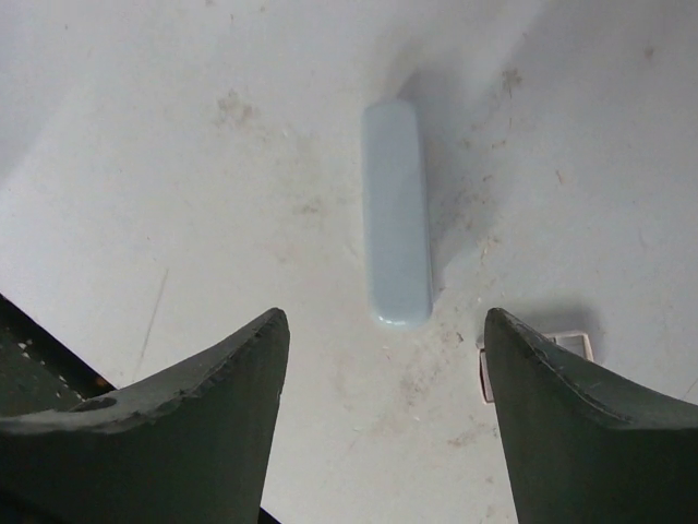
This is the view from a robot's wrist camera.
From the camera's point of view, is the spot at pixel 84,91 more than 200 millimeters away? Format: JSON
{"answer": true}
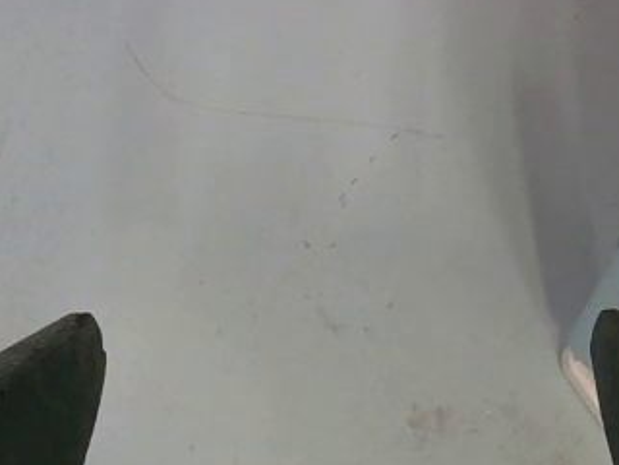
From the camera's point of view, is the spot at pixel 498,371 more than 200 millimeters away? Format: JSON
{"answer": true}
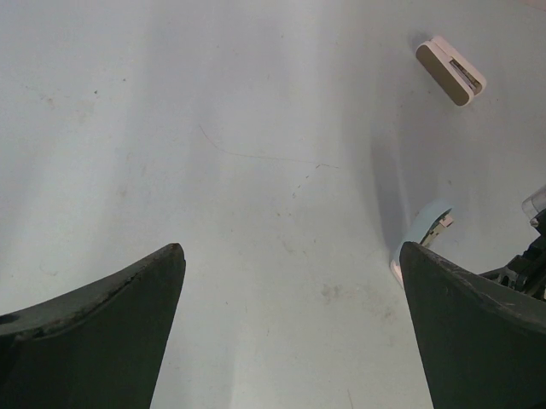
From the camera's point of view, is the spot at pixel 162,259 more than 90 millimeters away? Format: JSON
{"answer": true}
